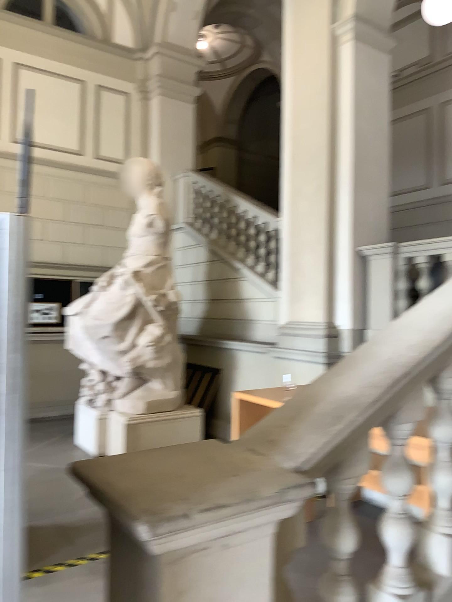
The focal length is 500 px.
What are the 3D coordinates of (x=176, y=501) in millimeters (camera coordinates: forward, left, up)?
(1013, 98, -417)

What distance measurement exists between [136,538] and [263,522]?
0.30m

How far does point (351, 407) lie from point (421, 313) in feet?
2.02

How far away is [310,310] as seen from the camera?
16.2ft

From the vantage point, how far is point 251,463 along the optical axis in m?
1.25

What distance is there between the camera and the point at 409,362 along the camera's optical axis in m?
1.52

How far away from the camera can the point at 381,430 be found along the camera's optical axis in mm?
1558

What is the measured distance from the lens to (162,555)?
102 centimetres

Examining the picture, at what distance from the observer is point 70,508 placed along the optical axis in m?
3.98

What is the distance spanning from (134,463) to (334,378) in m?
0.69

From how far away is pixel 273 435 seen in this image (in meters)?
1.41

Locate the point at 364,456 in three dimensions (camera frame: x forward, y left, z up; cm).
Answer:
(147, -41, -47)

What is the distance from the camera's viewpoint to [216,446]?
139 centimetres

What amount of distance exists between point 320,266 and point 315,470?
148 inches

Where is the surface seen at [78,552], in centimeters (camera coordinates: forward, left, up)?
(342, 100, -176)

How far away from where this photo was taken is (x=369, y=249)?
4.82 metres
